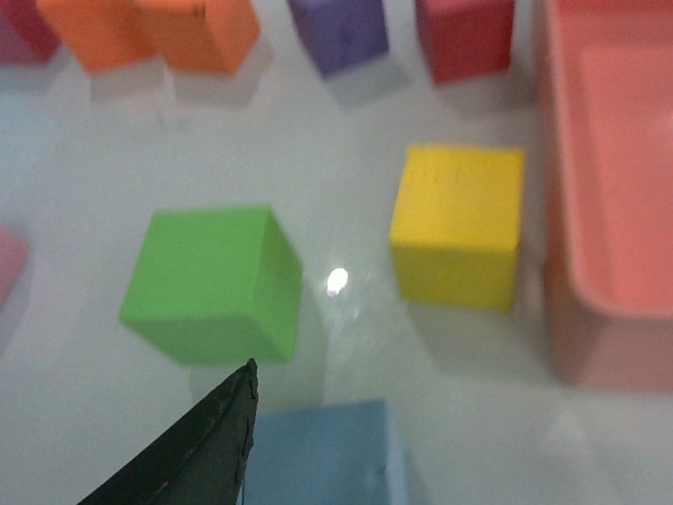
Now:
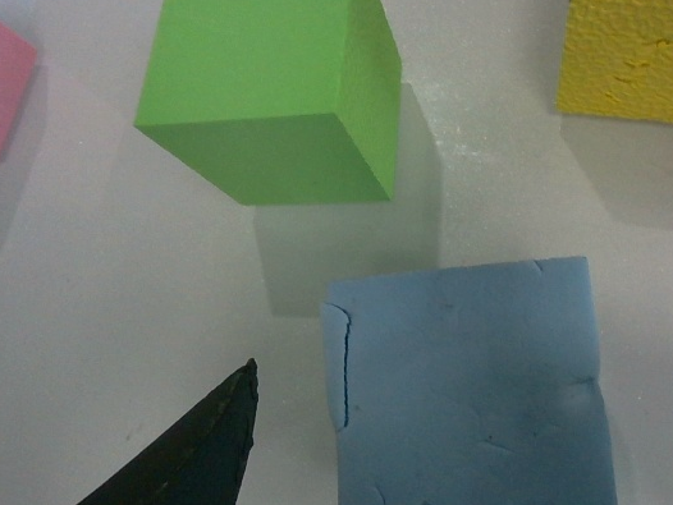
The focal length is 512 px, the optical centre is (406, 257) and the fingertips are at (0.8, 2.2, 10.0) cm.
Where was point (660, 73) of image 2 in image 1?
[454, 283]
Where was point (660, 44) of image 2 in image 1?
[447, 269]
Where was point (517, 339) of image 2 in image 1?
[344, 451]
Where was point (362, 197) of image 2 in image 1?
[270, 360]
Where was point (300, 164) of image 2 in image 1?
[226, 341]
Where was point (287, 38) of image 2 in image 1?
[222, 269]
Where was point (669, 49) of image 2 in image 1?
[453, 271]
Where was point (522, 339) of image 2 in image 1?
[346, 451]
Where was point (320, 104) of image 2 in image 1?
[240, 309]
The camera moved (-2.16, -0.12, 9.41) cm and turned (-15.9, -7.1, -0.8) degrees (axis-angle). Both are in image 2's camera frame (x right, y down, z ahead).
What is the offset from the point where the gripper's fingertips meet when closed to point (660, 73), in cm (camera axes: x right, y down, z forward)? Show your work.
Match in image 1: (454, 283)
Lens distortion: small
Without the rotation = (454, 283) rotated by (15.9, 7.1, 0.8) degrees = (522, 139)
Parallax in x = 522 − 660 = -138 px
Pixels from centre = 522 − 406 = 116 px
Depth = (focal length × move right − pixels from centre × move ahead) / parallax = (512 × (-2.16) − 116 × 9.41) / (-138) = (-1105.92 − 1091.56) / (-138) = -2197.48 / (-138) = 15.9 cm
Right of the camera = (x − centre x) × depth / focal length = (660 − 406) × 15.9 / 512 = 7.9 cm
Down from the camera = (y − centre y) × depth / focal length = (73 − 257) × 15.9 / 512 = -5.7 cm
From the fingertips = (right, down, depth) − fingertips = (7.9, -5.7, 15.9) − (0.8, 2.2, 10.0) = (7.1, -7.9, 5.9) cm
Is that point where the fingertips would close? no
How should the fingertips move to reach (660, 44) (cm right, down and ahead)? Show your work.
Match in image 1: (447, 269)
Lens distortion: small
Without the rotation = (447, 269) rotated by (15.9, 7.1, 0.8) degrees = (516, 124)
Parallax in x = 516 − 660 = -144 px
Pixels from centre = 516 − 406 = 110 px
Depth = (focal length × move right − pixels from centre × move ahead) / parallax = (512 × (-2.16) − 110 × 9.41) / (-144) = (-1105.92 − 1035.1) / (-144) = -2141.02 / (-144) = 14.9 cm
Right of the camera = (x − centre x) × depth / focal length = (660 − 406) × 14.9 / 512 = 7.4 cm
Down from the camera = (y − centre y) × depth / focal length = (44 − 257) × 14.9 / 512 = -6.2 cm
From the fingertips = (right, down, depth) − fingertips = (7.4, -6.2, 14.9) − (0.8, 2.2, 10.0) = (6.6, -8.4, 4.9) cm
Is that point where the fingertips would close? no
